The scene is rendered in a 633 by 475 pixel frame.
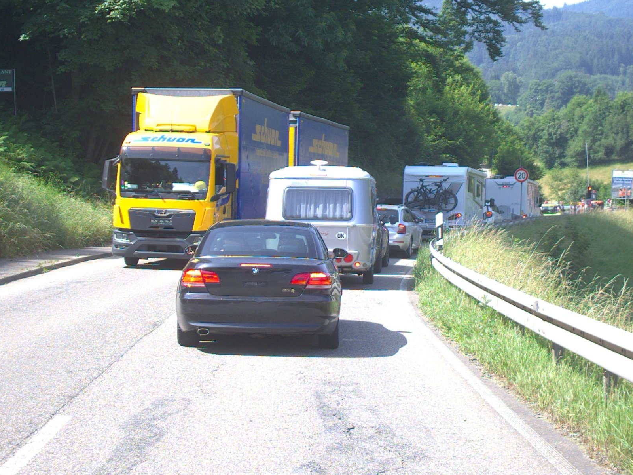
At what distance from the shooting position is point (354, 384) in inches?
466

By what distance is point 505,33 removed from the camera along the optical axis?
79796mm

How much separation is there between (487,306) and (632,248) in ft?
167

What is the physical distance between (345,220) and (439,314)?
5.68 meters

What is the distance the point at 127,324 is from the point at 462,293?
4.45m

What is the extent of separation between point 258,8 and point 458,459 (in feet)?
127

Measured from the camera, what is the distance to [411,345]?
15.2 m

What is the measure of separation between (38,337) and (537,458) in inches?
315

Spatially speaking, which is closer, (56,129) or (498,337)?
(498,337)

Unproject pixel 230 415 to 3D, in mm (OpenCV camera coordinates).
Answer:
(-627, 1282, 9826)

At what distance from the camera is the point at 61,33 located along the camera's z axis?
44464 millimetres

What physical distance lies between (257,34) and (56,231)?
16.5m

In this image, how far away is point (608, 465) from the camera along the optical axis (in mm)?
8196

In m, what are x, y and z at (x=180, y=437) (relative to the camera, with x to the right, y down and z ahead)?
(-0.89, 1.31, 8.91)

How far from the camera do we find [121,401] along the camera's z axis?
10.5 metres

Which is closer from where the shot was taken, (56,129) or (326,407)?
(326,407)

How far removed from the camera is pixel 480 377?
12.5m

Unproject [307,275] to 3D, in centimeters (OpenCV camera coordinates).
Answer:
(-10, 38, 1371)

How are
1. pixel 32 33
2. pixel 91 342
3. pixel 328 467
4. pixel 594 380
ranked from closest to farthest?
pixel 328 467 < pixel 594 380 < pixel 91 342 < pixel 32 33

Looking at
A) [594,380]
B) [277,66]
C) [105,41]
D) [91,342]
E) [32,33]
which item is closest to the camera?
[594,380]

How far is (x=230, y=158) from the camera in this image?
29.6 metres

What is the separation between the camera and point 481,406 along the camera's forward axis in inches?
424

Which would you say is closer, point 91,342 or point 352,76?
point 91,342
